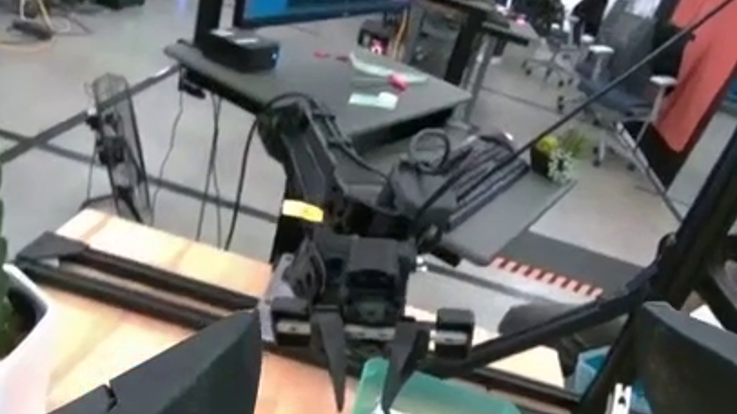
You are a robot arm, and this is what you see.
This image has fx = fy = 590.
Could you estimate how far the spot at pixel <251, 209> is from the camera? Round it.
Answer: about 262 cm
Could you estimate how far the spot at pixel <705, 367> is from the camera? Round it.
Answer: about 8 cm
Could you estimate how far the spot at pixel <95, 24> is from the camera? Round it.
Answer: about 424 cm
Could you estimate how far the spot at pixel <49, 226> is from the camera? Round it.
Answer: about 214 cm
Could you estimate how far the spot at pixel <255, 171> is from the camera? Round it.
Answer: about 294 cm
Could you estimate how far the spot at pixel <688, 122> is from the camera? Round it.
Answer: about 357 cm
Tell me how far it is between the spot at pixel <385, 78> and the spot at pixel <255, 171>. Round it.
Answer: about 162 cm
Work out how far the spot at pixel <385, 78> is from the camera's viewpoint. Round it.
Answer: about 144 cm
